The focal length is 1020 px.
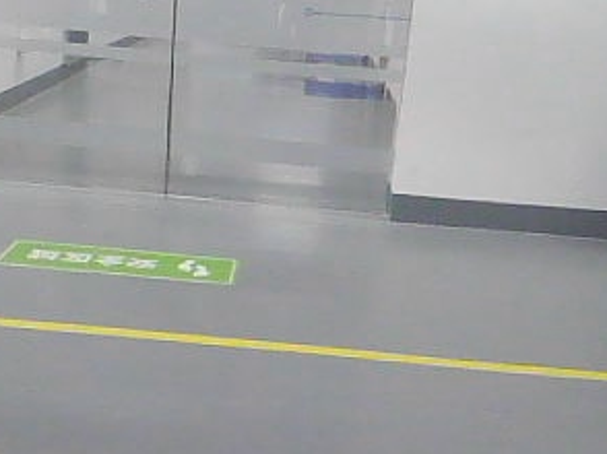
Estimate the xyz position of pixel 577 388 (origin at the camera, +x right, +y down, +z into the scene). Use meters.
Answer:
(0.674, 0.401, 2.513)

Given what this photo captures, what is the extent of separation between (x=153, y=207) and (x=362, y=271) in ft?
3.132

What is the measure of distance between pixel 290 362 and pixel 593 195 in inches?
74.26

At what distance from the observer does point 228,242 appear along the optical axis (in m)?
3.450

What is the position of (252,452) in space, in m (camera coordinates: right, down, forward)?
(-0.100, 0.460, 2.028)

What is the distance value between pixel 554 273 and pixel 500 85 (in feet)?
2.606

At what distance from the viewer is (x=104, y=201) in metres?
3.853

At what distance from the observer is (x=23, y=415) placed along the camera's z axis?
2.088m

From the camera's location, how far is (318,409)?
7.427 ft

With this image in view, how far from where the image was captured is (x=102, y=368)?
2.363m

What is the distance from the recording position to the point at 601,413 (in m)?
2.387

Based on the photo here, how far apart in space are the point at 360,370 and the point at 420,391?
168 mm

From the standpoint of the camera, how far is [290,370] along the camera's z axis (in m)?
2.457

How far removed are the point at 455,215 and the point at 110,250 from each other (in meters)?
1.409

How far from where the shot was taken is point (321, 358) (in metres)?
2.550

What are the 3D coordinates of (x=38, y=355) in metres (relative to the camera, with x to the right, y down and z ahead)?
(-0.637, 0.311, 2.393)

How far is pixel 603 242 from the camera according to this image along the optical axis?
389.6cm

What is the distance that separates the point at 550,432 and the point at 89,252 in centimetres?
159.9
